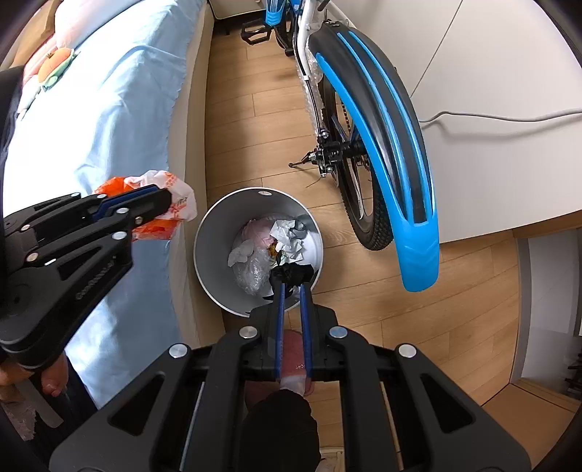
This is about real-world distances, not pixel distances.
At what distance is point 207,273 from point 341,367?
1.222 ft

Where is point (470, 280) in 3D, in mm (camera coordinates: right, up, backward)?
(634, -169, -591)

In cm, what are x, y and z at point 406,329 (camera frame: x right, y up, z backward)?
(36.2, -30.3, -58.7)

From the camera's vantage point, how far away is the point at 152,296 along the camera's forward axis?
0.822 ft

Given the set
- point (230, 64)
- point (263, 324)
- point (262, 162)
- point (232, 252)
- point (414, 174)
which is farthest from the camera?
point (230, 64)

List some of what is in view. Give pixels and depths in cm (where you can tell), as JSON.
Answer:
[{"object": "grey round trash bin", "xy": [203, 246], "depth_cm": 39.9}, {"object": "white cabinet", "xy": [490, 72]}, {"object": "small black crumpled scrap", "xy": [291, 272], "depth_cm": 56.4}, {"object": "bag", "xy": [174, 206], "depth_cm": 15.2}]

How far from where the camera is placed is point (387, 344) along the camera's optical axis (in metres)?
0.585

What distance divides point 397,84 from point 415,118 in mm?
42

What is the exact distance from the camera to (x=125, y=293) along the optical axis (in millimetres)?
204

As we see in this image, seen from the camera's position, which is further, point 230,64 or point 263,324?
point 230,64

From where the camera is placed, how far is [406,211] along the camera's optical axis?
16.7 cm

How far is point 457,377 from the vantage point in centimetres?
53.9

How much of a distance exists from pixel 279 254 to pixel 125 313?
1.418 ft

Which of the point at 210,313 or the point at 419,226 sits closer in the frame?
the point at 419,226

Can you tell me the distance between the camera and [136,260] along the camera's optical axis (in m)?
0.234

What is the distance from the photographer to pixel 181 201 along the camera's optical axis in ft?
0.513

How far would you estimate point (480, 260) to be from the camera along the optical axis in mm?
598

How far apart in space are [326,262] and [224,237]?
292 millimetres
